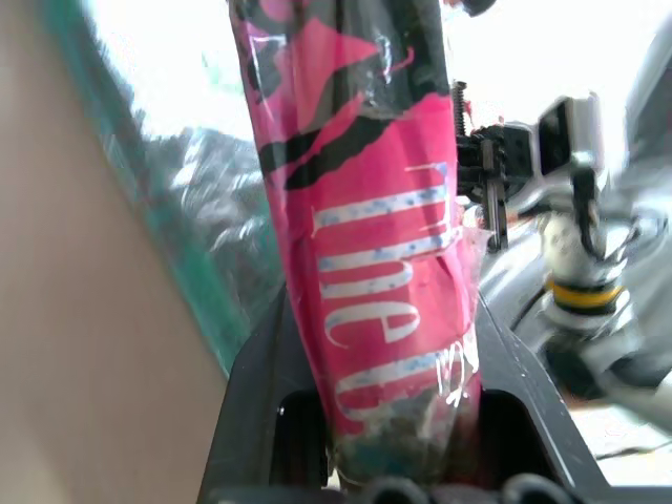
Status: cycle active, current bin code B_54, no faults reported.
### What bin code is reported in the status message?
B_54

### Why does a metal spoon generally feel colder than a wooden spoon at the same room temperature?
Metal conducts heat away from the hand more quickly than wood does.

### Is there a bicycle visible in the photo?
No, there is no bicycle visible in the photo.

### How far from the camera would you say point (41,431) is? In cm, please. Just the number.
11.2

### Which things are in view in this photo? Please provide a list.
Pink package, black gripper, robotic equipment, clear plastic with a green edge, tan surface

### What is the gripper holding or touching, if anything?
A pink plastic package

